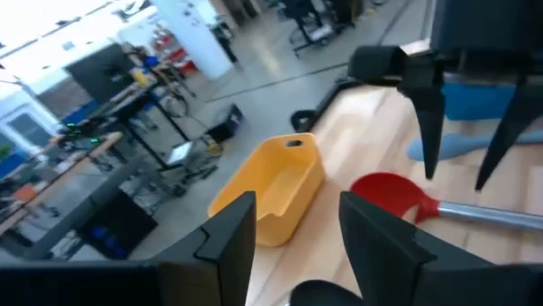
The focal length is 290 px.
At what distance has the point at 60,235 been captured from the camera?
2492 mm

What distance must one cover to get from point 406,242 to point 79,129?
3369 mm

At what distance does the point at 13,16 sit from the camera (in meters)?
3.58

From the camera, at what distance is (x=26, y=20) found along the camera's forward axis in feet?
12.05

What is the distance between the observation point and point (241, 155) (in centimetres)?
295.5

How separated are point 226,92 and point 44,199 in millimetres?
3215

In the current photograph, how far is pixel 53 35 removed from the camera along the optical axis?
151.24 inches

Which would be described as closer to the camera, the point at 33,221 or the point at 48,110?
the point at 33,221

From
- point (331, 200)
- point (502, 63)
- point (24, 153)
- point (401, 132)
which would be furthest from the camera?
point (24, 153)

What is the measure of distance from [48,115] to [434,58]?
394.3 centimetres

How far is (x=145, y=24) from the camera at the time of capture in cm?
473.3

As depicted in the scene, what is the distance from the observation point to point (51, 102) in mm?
3202

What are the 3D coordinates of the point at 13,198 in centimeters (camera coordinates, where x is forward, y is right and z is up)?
(256.6, -233.5, -41.5)

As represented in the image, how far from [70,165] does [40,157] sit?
32.4cm

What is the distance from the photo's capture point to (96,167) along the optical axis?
2919 mm

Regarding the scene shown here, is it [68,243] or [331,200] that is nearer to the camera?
[331,200]

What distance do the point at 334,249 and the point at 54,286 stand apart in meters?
0.39

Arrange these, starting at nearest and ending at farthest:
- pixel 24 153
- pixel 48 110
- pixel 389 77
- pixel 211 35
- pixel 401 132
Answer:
pixel 389 77
pixel 401 132
pixel 24 153
pixel 48 110
pixel 211 35

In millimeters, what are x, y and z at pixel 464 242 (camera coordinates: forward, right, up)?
(309, 212, -97)

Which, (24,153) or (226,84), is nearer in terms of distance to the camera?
(24,153)

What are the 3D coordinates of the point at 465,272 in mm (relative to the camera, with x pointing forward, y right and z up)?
(46, 32, -19)

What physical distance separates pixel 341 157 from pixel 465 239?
0.859ft

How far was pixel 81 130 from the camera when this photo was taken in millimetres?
2824
